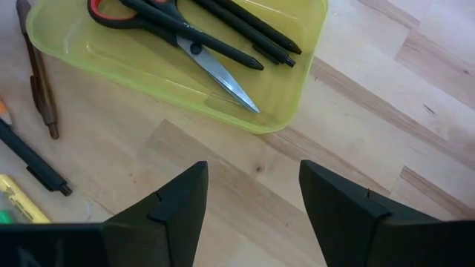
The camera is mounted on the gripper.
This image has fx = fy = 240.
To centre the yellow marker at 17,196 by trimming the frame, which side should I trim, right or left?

right

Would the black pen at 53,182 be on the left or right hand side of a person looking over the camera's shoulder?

left

